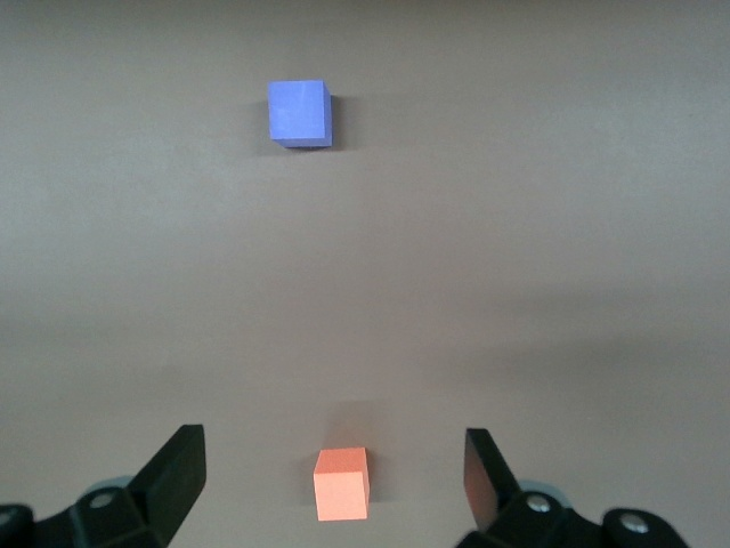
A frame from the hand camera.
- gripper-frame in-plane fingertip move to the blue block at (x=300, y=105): 2.3 inches to the left and 8.0 inches up.
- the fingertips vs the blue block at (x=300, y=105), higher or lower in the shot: Lower.
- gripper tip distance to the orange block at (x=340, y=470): 16.2 inches.
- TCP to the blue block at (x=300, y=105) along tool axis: 13.0 inches.
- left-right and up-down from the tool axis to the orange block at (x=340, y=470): 0.8 inches to the left and 8.6 inches down.
